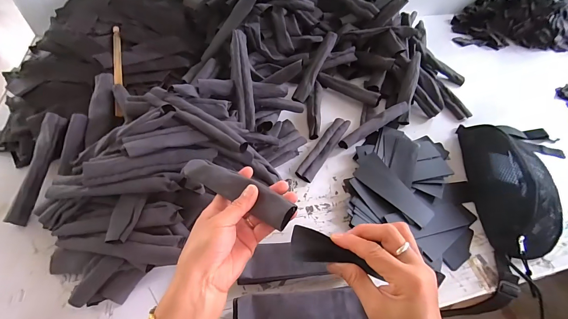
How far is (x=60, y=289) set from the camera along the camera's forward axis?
383 millimetres

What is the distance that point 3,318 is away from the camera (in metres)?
0.362

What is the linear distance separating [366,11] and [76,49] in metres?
0.680

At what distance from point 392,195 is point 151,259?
0.398m

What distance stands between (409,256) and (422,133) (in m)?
0.441

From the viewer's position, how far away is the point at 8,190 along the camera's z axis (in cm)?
46.9

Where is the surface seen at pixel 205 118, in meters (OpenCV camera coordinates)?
(-0.122, -0.064, 0.431)

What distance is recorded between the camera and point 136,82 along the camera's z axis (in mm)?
562

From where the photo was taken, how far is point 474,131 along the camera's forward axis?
0.602 metres

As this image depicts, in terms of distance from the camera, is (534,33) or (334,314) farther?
(534,33)

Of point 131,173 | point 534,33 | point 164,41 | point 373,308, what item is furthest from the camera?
point 534,33

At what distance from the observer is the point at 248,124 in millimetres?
521

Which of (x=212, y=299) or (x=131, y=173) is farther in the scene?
(x=131, y=173)

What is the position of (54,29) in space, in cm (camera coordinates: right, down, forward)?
(-49.4, -28.0, 59.5)

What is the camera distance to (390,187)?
1.653 ft

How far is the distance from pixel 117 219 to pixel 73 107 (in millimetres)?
262

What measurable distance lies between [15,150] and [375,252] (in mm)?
623

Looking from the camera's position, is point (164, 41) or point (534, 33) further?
point (534, 33)

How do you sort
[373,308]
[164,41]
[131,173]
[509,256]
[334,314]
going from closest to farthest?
[373,308]
[334,314]
[131,173]
[509,256]
[164,41]

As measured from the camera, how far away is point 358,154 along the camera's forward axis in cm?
56.2

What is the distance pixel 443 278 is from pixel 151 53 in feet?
2.365

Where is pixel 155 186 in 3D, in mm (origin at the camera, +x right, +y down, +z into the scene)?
(-186, 39, 399)

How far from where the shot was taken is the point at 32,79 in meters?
0.517
